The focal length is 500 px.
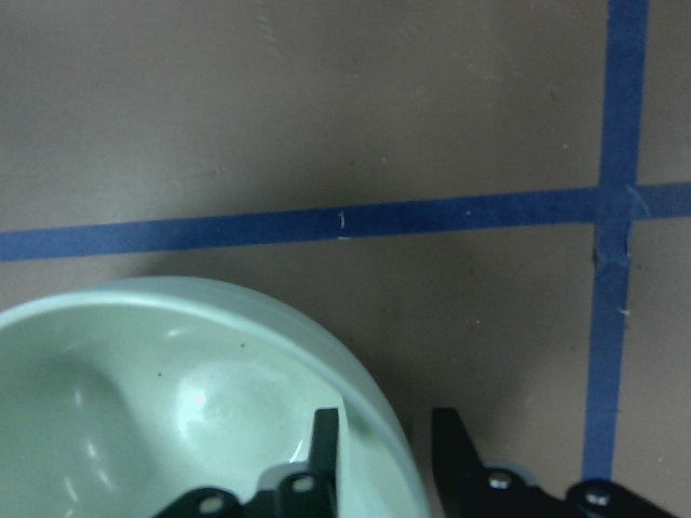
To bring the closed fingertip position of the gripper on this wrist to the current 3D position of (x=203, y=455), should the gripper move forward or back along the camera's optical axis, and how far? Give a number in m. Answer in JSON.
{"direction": "forward", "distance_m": 0.022}

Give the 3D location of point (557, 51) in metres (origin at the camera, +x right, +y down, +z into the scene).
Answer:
(0.055, -0.055, 0.132)

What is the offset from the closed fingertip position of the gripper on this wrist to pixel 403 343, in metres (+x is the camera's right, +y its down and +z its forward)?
(0.006, -0.030, 0.003)

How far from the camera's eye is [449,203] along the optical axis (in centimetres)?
14.8

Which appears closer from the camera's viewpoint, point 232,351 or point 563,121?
point 563,121

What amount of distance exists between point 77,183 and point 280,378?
8.9cm

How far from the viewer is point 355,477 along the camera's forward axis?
15.1cm

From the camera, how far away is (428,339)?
0.531 ft

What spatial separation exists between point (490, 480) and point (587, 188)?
8.4cm

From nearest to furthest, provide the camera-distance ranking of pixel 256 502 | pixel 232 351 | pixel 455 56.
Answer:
pixel 256 502
pixel 455 56
pixel 232 351

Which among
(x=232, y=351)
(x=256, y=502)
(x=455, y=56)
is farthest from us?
(x=232, y=351)

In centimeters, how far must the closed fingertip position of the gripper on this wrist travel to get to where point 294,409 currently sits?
3.2

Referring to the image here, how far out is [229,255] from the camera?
0.524 ft

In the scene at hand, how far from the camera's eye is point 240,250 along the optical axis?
0.159 m

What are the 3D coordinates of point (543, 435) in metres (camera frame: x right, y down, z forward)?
(0.066, 0.059, 0.169)

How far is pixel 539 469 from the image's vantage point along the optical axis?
174 mm

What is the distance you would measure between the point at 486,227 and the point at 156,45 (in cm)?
10.9

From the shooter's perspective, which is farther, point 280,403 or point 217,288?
point 280,403

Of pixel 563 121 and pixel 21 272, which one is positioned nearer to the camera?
pixel 563 121

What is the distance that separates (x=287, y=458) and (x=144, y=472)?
5.4 cm

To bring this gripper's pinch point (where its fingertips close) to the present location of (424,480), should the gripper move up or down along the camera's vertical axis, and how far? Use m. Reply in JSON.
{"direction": "down", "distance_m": 0.022}

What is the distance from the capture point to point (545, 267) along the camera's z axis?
151 millimetres

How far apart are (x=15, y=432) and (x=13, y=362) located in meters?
0.030

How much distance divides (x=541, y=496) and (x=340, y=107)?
0.364 ft

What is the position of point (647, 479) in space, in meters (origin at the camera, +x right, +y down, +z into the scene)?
(0.103, 0.076, 0.171)

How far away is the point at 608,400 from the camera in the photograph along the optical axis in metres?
0.163

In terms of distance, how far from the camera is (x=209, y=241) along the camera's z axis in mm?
159
